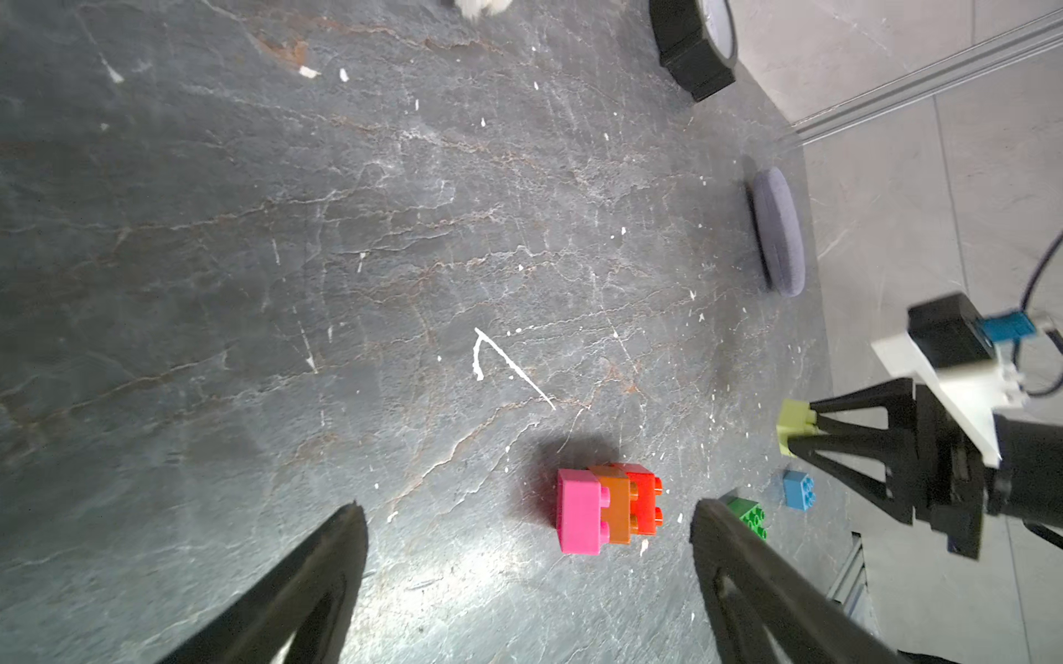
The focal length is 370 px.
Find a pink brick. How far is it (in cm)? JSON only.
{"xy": [581, 494], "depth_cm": 18.8}
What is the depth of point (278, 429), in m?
0.13
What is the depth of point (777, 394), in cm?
47.5
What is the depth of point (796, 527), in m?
0.47
